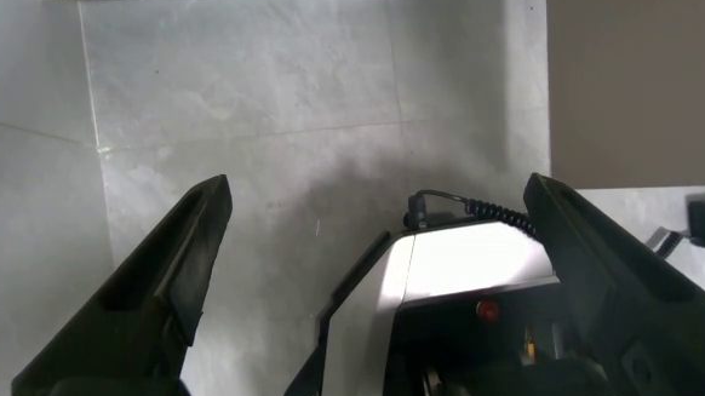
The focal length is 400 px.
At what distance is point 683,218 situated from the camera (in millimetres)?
850

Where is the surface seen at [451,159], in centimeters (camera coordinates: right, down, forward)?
(19.8, -7.8, 79.8)

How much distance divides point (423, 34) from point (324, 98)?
9.37 inches

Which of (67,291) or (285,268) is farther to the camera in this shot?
(285,268)

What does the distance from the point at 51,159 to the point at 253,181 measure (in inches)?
12.47

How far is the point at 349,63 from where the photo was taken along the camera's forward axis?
77.5 cm

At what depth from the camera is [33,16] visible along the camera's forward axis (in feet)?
1.945

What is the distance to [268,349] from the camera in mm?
765

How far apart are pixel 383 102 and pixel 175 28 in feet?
1.361

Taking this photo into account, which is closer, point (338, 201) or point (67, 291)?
point (67, 291)

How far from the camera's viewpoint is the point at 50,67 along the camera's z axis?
2.037 ft

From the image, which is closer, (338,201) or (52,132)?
(52,132)

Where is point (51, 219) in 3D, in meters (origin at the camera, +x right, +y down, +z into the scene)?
(-0.451, 0.033, 0.582)

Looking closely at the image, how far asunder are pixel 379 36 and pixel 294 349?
63.8 centimetres

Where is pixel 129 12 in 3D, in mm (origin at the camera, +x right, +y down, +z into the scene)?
(-413, -342, 727)

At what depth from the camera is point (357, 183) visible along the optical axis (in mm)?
779

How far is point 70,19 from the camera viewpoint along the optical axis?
2.248 feet

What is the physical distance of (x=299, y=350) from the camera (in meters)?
0.770

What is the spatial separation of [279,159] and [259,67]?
17.9 centimetres

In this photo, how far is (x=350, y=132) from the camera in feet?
2.548

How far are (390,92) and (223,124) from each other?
32.9 centimetres
